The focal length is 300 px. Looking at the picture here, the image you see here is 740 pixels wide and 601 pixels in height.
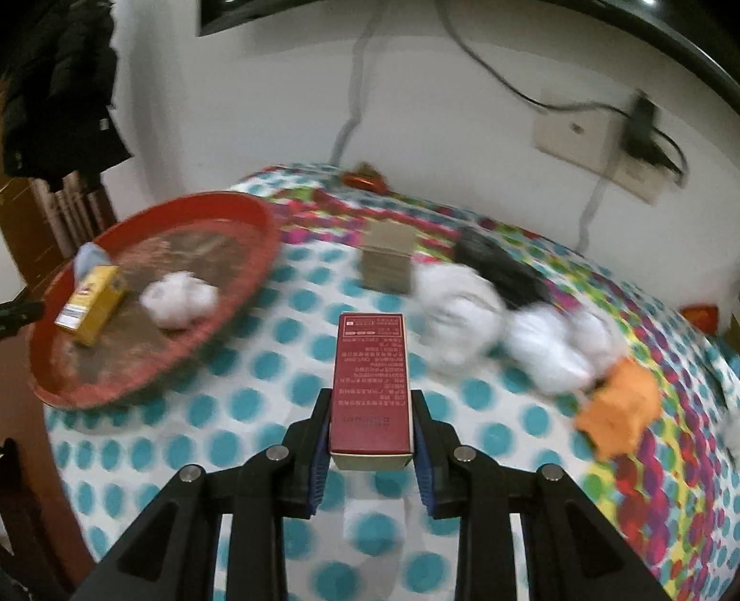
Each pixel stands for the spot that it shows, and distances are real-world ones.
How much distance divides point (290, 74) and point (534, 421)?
556 mm

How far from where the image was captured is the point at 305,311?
0.232m

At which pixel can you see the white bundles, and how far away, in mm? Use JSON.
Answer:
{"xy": [463, 310], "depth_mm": 173}

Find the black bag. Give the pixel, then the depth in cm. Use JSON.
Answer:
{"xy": [506, 267], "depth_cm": 21.3}

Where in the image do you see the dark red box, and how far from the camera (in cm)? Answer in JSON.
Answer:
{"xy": [373, 370], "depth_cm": 11.0}

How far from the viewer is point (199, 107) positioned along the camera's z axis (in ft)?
1.654

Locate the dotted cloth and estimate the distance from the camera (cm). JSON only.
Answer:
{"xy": [259, 366], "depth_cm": 19.2}

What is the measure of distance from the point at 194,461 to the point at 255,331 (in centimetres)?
10.9

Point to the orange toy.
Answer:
(620, 411)

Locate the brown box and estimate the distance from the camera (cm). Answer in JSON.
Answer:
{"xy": [389, 255], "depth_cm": 22.3}

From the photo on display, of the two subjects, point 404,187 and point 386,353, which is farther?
point 404,187

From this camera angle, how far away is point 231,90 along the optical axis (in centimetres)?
43.8

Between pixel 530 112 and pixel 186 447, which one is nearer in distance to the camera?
pixel 186 447

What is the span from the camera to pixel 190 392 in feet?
0.560

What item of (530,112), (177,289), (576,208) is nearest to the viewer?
(177,289)

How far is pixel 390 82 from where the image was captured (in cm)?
31.9

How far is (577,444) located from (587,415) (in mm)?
22

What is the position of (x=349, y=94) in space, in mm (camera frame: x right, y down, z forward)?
(-30, -306, 356)

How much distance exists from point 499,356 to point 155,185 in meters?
1.198

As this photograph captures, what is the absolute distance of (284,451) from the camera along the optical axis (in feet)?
0.241

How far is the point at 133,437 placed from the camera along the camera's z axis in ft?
0.453

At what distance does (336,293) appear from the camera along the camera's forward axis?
24.9cm

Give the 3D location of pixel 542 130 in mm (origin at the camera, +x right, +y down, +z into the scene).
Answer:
(201, -204, 259)
